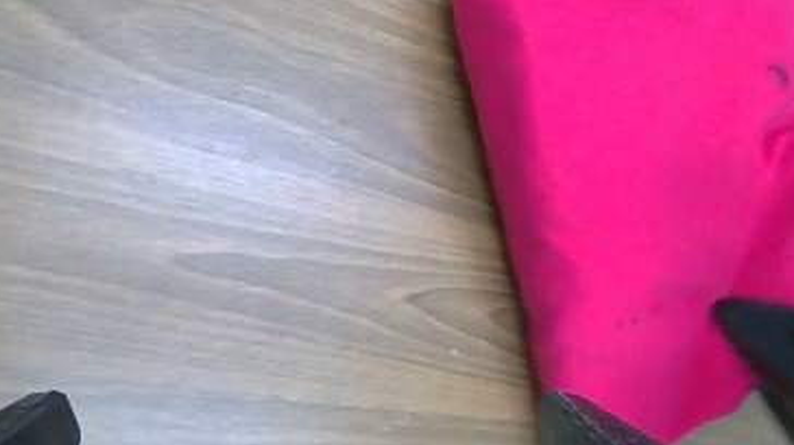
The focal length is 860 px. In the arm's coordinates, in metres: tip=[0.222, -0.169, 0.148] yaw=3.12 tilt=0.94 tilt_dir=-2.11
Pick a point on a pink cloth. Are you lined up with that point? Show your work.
Pink cloth: pixel (648, 55)
Where the gripper would land if it went straight down: (69, 331)
Error right in the image ≈ 0.218 m
Error up in the image ≈ 0.097 m
Image right, in the arm's axes = (cos(yaw), sin(yaw)) = (cos(3.12), sin(3.12)) = (-1.000, 0.022)
Image up, in the arm's axes = (-sin(yaw), cos(yaw)) = (-0.022, -1.000)
Move = error right * image right + error up * image up = 0.218 * (-1.000, 0.022) + 0.097 * (-0.022, -1.000) = (-0.220, -0.092) m
New position = tip + move = (0.222, -0.169) + (-0.220, -0.092) = (0.002, -0.261) m
Length of the move = sqrt((-0.220)^2 + (-0.092)^2) = 0.238 m
Lined up (within 0.02 m)? 0.238 >= 0.02, so no
